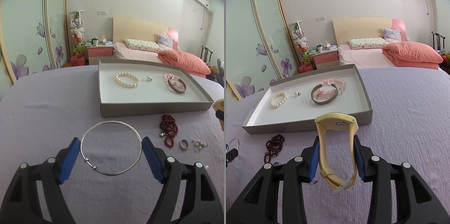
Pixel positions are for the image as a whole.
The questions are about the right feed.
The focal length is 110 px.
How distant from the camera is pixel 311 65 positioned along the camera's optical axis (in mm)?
1820

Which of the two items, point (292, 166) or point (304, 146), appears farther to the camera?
point (304, 146)

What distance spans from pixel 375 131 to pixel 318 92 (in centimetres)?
16.4

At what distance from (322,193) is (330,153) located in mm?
70

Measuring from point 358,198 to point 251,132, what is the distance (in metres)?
0.293

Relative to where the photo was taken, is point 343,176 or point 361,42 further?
point 361,42

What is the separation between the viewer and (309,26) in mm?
1499

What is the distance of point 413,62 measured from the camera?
2.749 ft

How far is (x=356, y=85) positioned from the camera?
10.65 inches

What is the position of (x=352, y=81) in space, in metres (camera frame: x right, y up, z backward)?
(0.041, 0.083, -0.288)

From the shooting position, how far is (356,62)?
1.128m

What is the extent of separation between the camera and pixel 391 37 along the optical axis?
146.6 cm

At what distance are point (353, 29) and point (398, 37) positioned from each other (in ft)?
2.941

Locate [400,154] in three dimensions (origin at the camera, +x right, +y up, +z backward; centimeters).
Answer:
(10.0, -6.7, -13.9)

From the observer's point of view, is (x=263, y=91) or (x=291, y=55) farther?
(x=291, y=55)

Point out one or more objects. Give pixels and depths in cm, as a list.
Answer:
- cream-yellow watch [337,120]: 11.2 cm
- grey tray [310,127]: 19.0 cm

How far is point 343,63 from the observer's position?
3.867ft

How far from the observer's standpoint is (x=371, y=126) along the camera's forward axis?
18.6 centimetres
